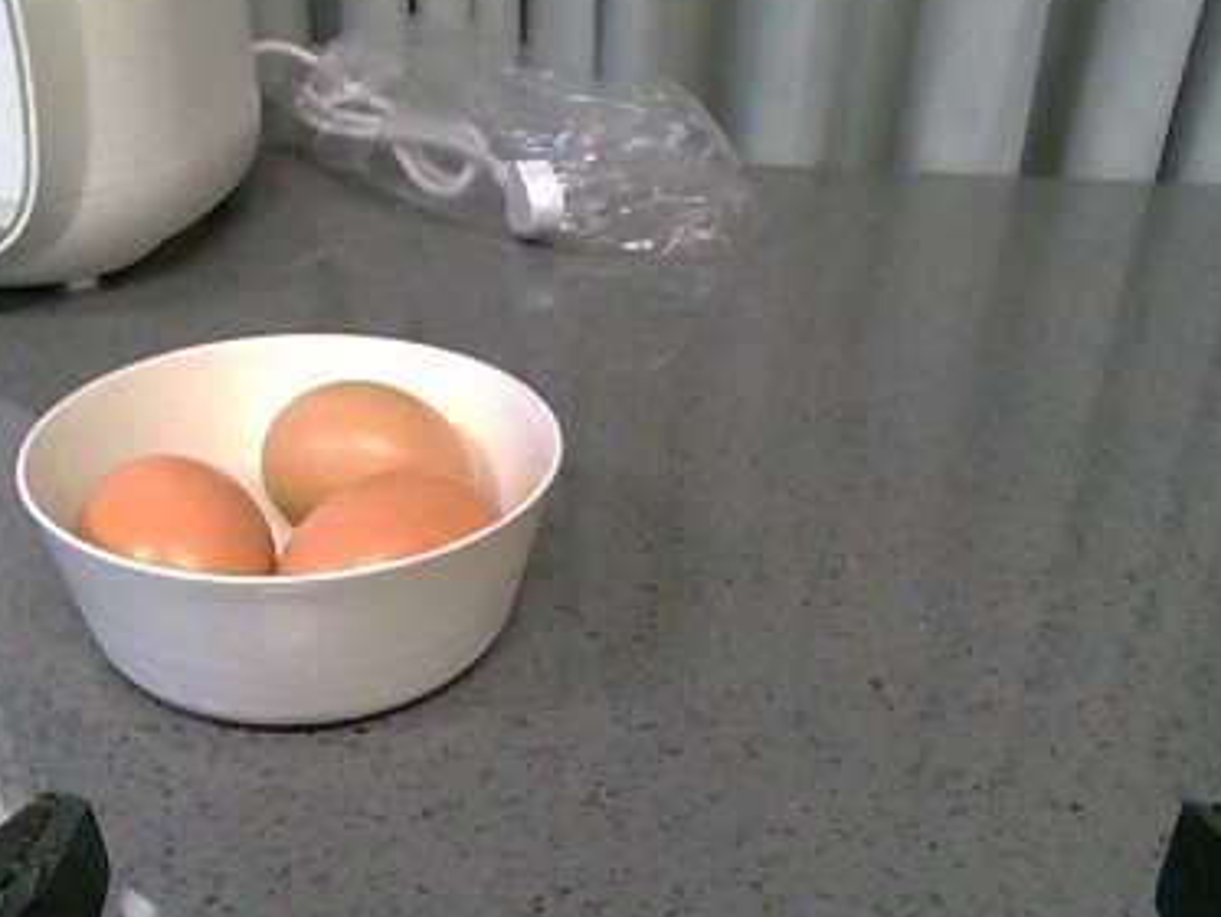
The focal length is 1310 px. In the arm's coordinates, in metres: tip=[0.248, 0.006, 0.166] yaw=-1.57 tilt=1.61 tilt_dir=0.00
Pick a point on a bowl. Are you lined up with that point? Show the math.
Bowl: at (345, 643)
Going straight down, the gripper lands: below the picture
Gap right in the picture ≈ -0.042 m
Gap up in the picture ≈ 0.139 m
Picture right, in the arm's axes = (cos(yaw), sin(yaw)) = (cos(-1.57), sin(-1.57)) = (0.001, -1.000)
Picture up, in the arm's axes = (-sin(yaw), cos(yaw)) = (1.000, 0.001)
Move = gap right × picture right + gap up × picture up = -0.042 × (0.001, -1.000) + 0.139 × (1.000, 0.001) = (0.139, 0.042) m
New position = tip + move = (0.248, 0.006) + (0.139, 0.042) = (0.387, 0.048) m
Distance to move = √(0.139² + 0.042²) = 0.145 m
Lined up (within 0.02 m)? 0.145 ≥ 0.02, so no
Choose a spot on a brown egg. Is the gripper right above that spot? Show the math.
Brown egg: at (178, 512)
Going straight down, the gripper lands: below the picture
Gap right in the picture ≈ -0.078 m
Gap up in the picture ≈ 0.165 m
Picture right, in the arm's axes = (cos(yaw), sin(yaw)) = (cos(-1.57), sin(-1.57)) = (0.001, -1.000)
Picture up, in the arm's axes = (-sin(yaw), cos(yaw)) = (1.000, 0.001)
Move = gap right × picture right + gap up × picture up = -0.078 × (0.001, -1.000) + 0.165 × (1.000, 0.001) = (0.165, 0.078) m
New position = tip + move = (0.248, 0.006) + (0.165, 0.078) = (0.413, 0.084) m
Distance to move = √(0.165² + 0.078²) = 0.183 m
Lined up (within 0.02 m)? 0.183 ≥ 0.02, so no
